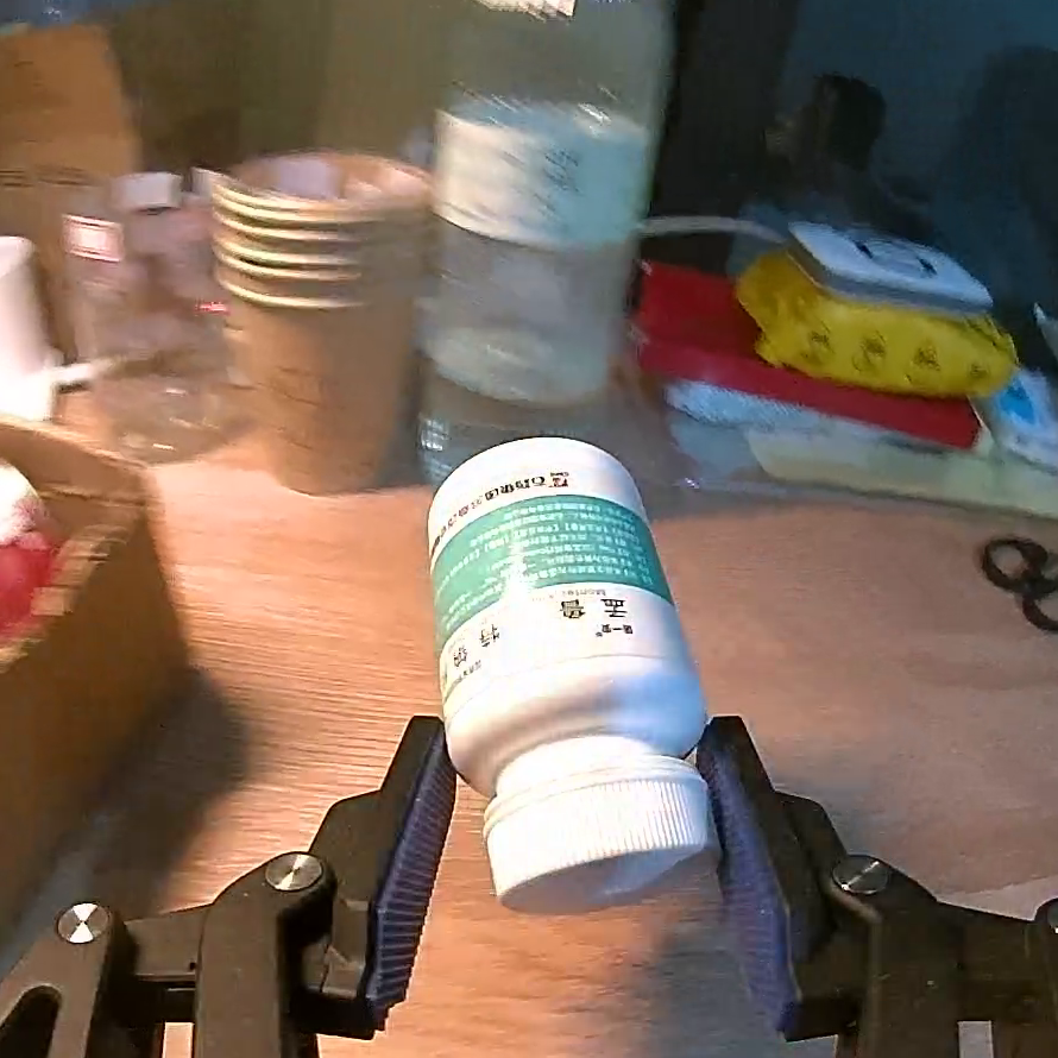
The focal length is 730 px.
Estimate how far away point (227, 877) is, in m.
0.15
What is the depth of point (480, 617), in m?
0.11
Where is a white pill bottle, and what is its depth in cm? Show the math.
Position in the image: (568, 679)
Opposite edges: (443, 712), (682, 635)
Apparent size = sqrt((682 - 443)^2 + (712 - 635)^2) = 251 px
Physical size: about 3.8 cm
Distance = focal length * physical size / apparent size = 730 * 3.8 / 251 = 11.1 cm
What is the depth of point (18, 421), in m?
0.15
